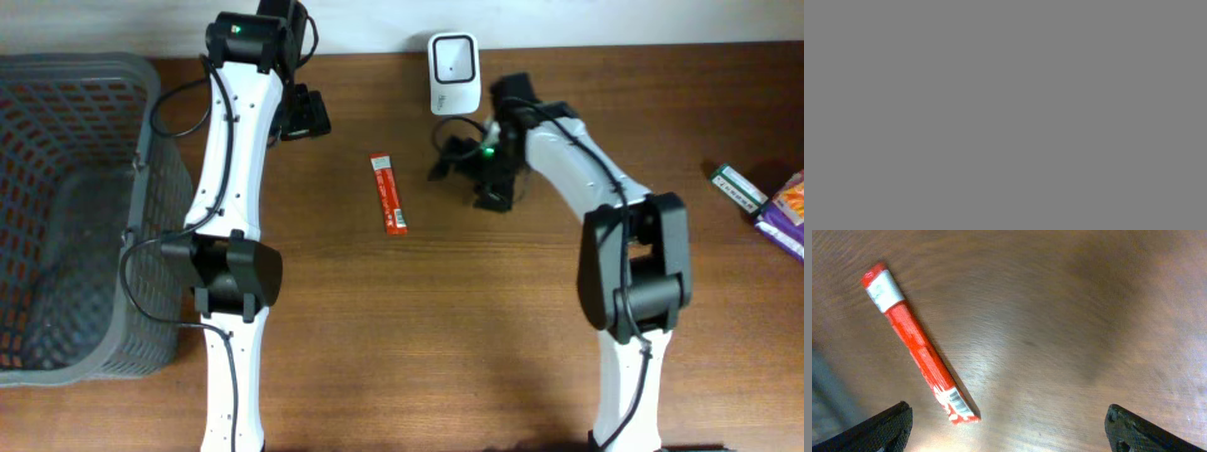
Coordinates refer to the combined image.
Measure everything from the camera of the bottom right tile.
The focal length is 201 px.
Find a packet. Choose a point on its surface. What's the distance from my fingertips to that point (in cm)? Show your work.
Where the fingertips would meet: at (1007, 413), depth ~ 9.5 cm
Packet: at (917, 350), depth ~ 17.2 cm
Ahead = object depth - fingertip depth = 17.2 - 9.5 = 7.7 cm
Right of the fingertips ~ -7.7 cm
Down from the fingertips ~ -2.6 cm
Total distance = sqrt(ahead**2 + right**2 + down**2) = sqrt(7.7**2 + (-7.7)**2 + (-2.6)**2) = 11.2 cm
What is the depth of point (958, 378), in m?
0.174
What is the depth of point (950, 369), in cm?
17.3
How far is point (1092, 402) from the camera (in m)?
0.119
